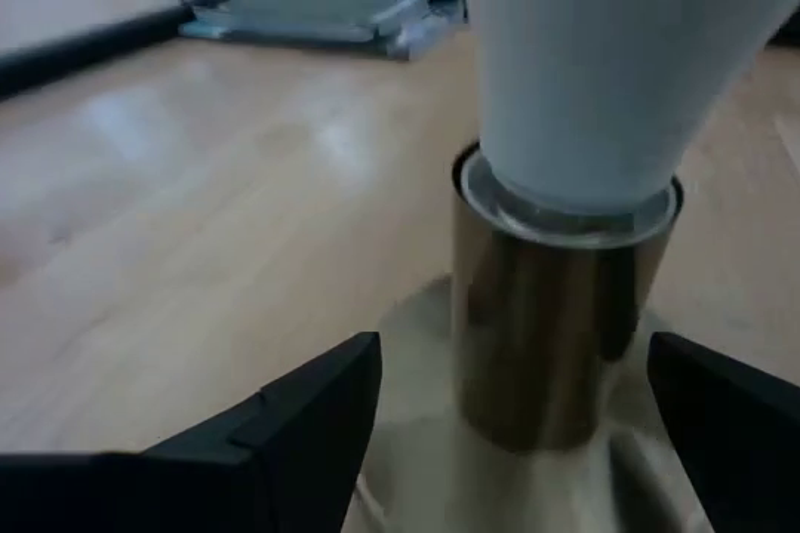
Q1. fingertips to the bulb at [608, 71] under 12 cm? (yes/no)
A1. yes

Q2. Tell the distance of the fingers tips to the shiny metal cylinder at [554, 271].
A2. 1.4 in

